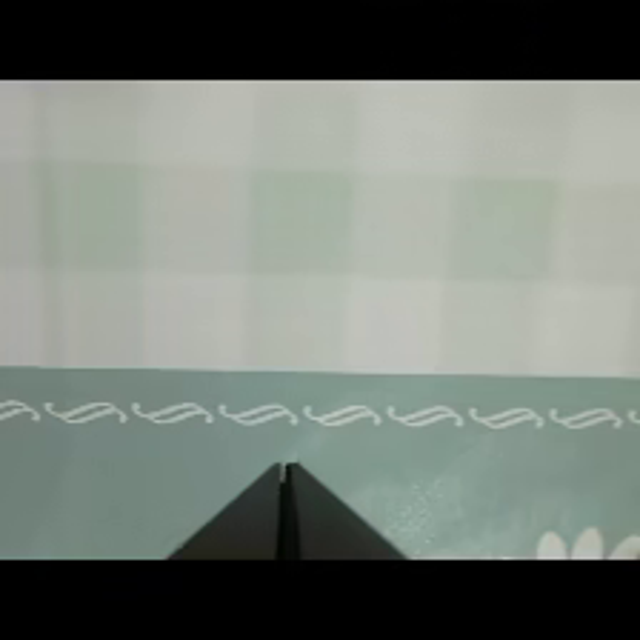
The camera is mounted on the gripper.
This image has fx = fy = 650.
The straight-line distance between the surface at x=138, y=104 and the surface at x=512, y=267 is 16.4 cm.
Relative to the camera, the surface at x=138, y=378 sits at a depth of 27.8 cm.
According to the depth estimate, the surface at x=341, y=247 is 26.7 cm from the camera.
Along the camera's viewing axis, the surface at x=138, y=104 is 24.7 cm out.
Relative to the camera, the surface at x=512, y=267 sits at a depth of 27.4 cm.
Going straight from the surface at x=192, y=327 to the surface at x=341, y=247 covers 7.0 cm.
